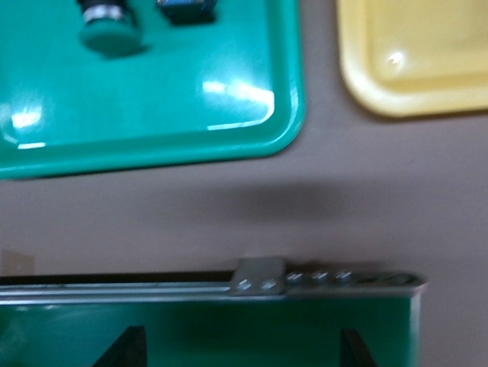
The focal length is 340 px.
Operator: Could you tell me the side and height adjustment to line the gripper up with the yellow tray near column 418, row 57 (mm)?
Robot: right by 112 mm, then up by 156 mm
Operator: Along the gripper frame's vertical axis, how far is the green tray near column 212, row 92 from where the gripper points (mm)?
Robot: up by 136 mm
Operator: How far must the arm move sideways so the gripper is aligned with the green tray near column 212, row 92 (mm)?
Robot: left by 29 mm
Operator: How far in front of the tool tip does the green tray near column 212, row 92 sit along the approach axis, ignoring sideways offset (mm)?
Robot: 97 mm
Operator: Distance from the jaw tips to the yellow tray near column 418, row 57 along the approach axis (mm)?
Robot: 81 mm
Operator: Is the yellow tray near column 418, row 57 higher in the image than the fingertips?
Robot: yes
